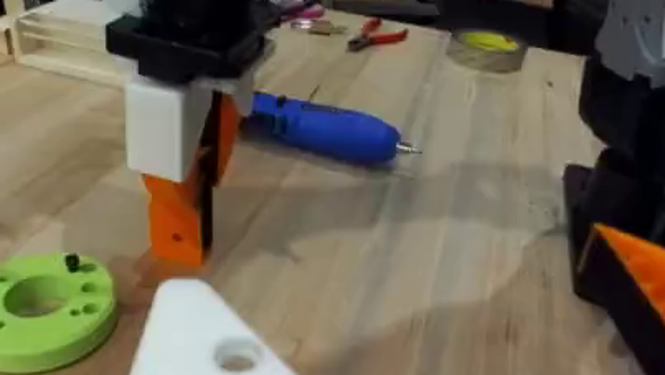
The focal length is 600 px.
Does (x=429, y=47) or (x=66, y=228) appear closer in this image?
(x=66, y=228)

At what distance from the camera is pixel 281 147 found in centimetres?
57.9

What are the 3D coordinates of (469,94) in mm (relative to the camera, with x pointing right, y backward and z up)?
(166, -739, 112)

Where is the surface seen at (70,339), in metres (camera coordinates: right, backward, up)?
(-0.145, -0.326, -0.084)

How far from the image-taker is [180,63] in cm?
29.5

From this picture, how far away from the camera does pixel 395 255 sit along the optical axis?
17.95 inches

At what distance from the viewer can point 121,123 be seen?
1.925 feet

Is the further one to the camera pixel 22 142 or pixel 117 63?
pixel 117 63

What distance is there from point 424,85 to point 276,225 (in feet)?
1.19

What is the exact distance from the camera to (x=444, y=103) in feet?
2.33

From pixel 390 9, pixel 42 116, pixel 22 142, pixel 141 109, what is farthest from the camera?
pixel 390 9

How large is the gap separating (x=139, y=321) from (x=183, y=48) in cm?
17.7

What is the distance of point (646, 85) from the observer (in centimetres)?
39.1

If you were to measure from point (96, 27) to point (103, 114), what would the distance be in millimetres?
128

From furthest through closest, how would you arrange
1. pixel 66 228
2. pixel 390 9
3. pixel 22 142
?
pixel 390 9 > pixel 22 142 > pixel 66 228

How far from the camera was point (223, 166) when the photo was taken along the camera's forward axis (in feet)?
1.31

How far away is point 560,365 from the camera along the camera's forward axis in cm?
38.0

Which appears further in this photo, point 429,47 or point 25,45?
point 429,47

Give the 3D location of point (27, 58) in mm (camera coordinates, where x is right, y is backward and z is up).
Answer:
(-350, -681, 148)

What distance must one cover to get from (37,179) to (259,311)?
0.24m

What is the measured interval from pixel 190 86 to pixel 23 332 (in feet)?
0.54

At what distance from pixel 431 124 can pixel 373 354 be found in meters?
0.35

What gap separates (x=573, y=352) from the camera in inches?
15.43
